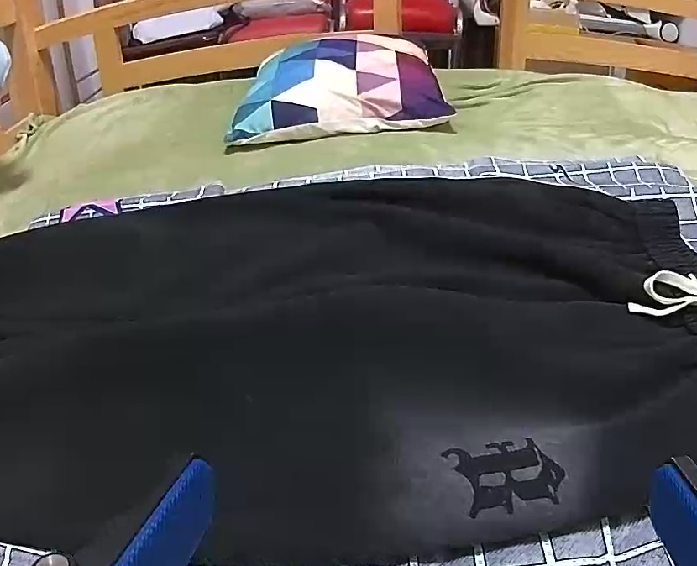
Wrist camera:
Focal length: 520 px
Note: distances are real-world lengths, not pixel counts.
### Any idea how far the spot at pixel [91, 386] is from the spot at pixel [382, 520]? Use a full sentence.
The real-world distance between the spot at pixel [91, 386] and the spot at pixel [382, 520] is approximately 26.1 cm.

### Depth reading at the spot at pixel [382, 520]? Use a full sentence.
From where the picture was taken, the spot at pixel [382, 520] is about 28.5 cm away.

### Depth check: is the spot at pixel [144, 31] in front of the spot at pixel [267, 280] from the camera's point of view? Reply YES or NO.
NO

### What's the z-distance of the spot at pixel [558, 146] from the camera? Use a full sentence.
The camera is separated from the spot at pixel [558, 146] by 74.5 cm.

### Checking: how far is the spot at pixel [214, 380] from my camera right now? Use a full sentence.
In this image, the depth of the spot at pixel [214, 380] is roughly 38.3 cm.

